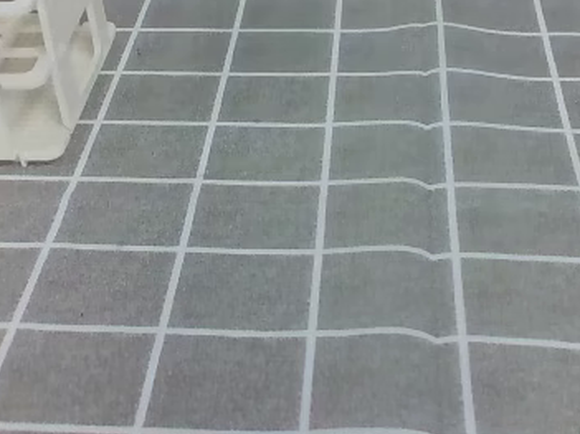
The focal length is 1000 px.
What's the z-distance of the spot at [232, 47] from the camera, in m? 0.456 meters
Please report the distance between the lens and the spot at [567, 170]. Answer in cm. 37.8 centimeters
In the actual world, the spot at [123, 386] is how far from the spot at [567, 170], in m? 0.185 meters
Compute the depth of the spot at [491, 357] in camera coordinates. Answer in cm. 30.5 centimeters
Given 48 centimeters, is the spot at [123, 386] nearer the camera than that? yep
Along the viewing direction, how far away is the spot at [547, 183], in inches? 14.6 inches
